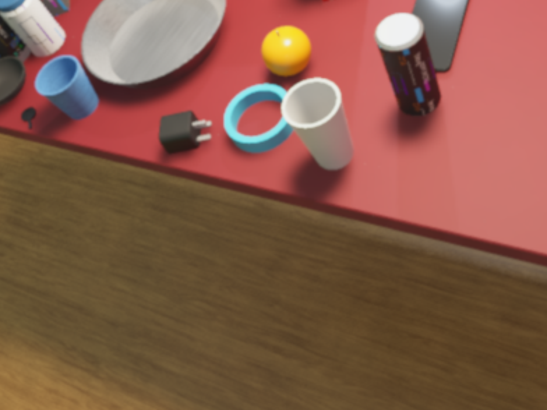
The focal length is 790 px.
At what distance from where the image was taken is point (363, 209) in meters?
0.930

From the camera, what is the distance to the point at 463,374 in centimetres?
144.4

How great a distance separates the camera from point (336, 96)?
903 mm

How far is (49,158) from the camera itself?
2.044m

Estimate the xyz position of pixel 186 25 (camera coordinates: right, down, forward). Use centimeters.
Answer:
(-13.3, -27.5, 118.2)

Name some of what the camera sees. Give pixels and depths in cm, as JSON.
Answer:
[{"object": "pan", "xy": [161, 18], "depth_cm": 121.0}, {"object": "jar", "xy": [30, 18], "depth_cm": 118.8}, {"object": "charger", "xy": [182, 131], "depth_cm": 102.6}]

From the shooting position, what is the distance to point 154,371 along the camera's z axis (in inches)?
64.37

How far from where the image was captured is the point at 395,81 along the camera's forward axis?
918 millimetres

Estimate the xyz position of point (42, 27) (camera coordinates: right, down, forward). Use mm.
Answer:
(-368, -283, 1212)

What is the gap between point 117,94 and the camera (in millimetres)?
1161

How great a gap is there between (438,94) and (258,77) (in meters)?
0.257

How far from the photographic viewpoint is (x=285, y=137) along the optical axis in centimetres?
101.2
